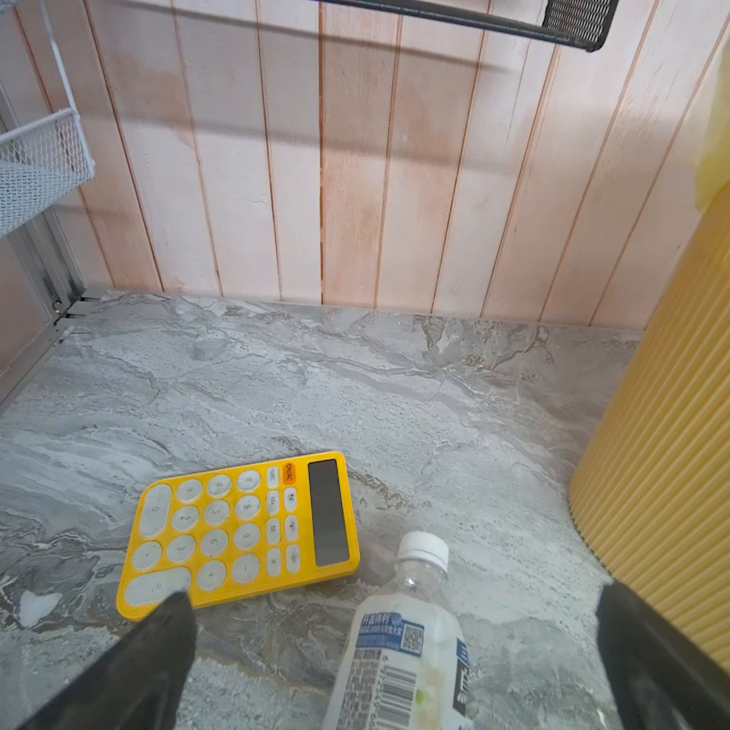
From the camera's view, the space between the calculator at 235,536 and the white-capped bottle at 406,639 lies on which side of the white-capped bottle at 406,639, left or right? left
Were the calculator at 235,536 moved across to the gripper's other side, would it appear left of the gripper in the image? no
